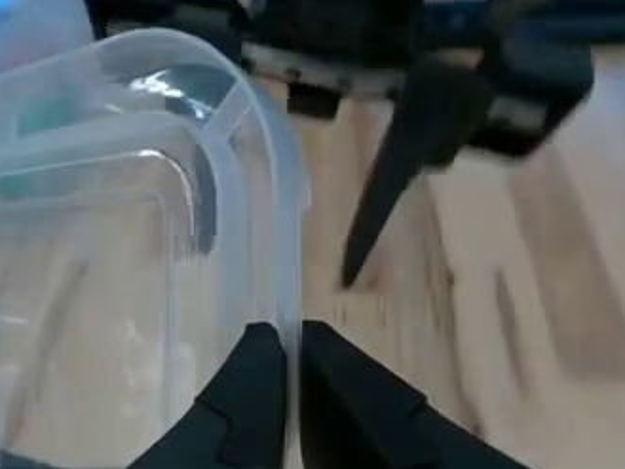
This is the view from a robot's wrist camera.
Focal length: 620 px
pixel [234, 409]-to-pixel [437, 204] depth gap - 0.392 m
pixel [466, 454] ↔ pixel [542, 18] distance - 0.658 m
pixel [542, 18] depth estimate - 0.644 m
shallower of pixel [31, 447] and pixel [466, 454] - Pixel [466, 454]
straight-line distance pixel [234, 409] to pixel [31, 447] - 0.263 m
